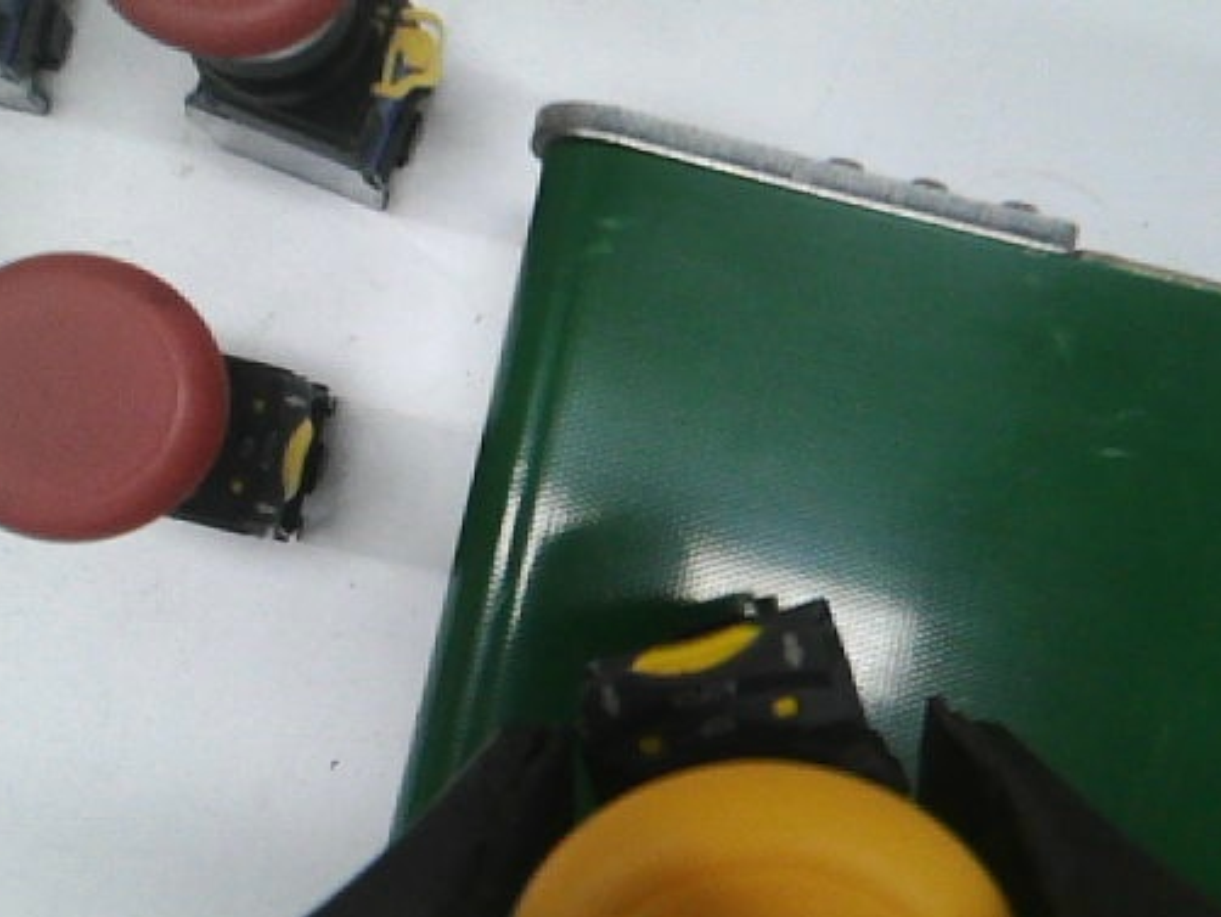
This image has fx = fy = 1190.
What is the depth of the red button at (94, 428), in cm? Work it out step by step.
Actual size ≈ 3.6 cm
Endpoints: (94, 256), (94, 536)
Apparent size = 536 − 256 = 280 px
Depth = focal length × actual size ÷ apparent size = 1190 × 3.6 ÷ 280 = 15.3 cm
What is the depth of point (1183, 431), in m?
0.180
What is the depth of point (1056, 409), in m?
0.178
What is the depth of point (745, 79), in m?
0.246
